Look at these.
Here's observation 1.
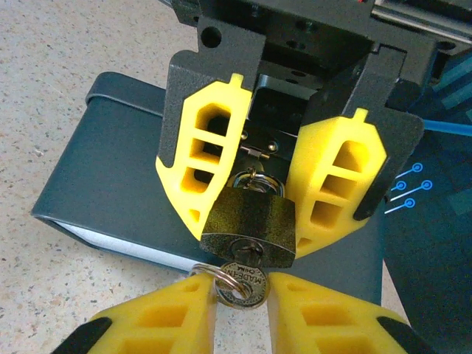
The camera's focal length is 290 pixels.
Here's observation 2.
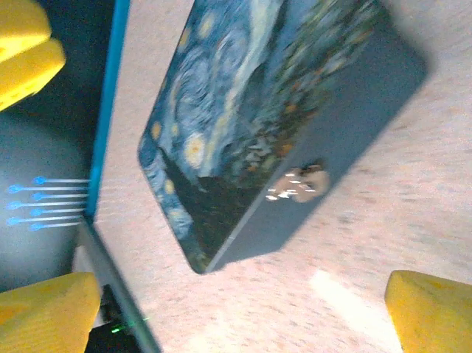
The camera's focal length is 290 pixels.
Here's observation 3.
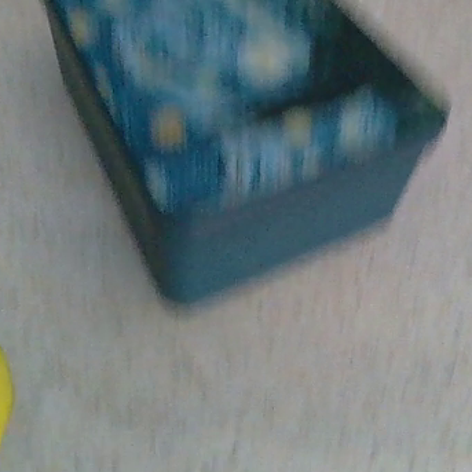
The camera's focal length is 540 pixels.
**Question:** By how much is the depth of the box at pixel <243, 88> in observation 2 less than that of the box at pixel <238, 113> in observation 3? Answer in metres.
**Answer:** 0.050 m

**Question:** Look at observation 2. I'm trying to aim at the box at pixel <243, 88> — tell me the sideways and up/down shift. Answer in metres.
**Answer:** 0.001 m right and 0.048 m up

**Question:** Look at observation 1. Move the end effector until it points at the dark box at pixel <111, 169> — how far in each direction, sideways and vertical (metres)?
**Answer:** 0.056 m left and 0.020 m up

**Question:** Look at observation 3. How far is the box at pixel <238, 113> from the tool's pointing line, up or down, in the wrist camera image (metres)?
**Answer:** 0.004 m up

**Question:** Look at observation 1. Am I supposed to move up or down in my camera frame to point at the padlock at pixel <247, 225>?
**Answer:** up

